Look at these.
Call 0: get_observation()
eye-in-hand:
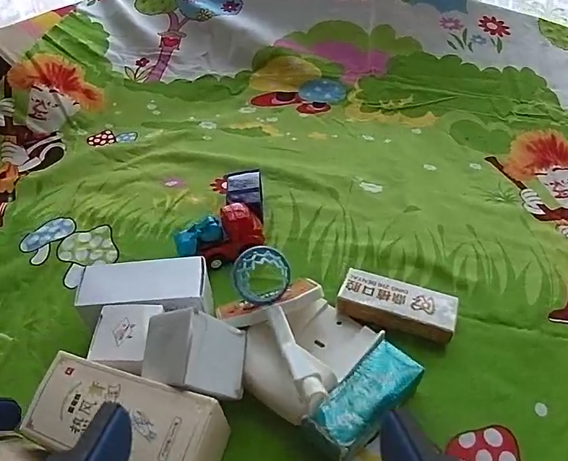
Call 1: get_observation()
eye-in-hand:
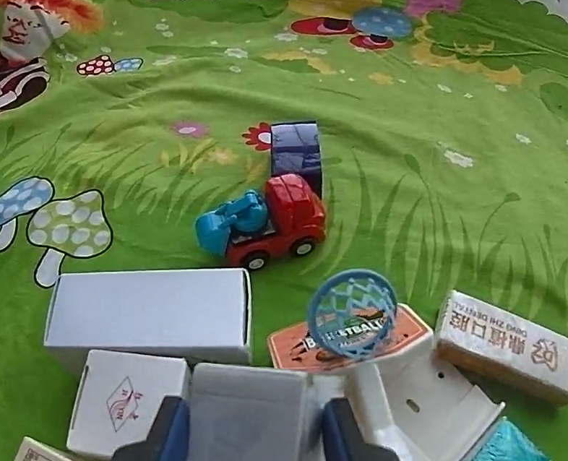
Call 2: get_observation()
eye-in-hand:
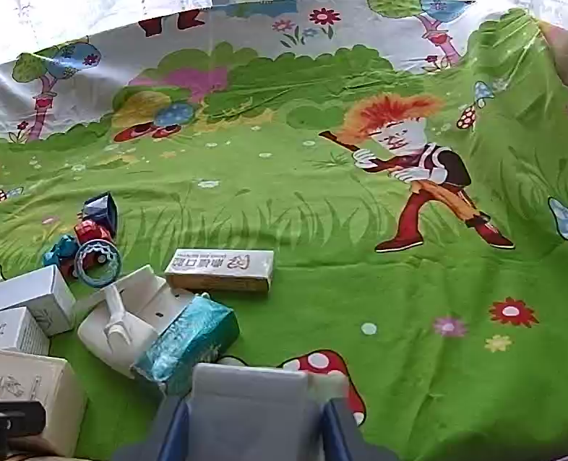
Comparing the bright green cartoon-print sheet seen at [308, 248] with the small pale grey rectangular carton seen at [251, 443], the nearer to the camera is the small pale grey rectangular carton.
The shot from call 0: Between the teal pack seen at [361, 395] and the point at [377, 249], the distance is 13.9 centimetres.
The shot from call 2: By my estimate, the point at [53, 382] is 22.3 centimetres from the camera.
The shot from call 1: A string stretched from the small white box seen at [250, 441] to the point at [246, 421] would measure 0.5 centimetres.
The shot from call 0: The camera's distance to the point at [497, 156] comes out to 43.6 centimetres.
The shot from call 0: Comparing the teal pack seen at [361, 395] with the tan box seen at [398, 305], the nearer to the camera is the teal pack.
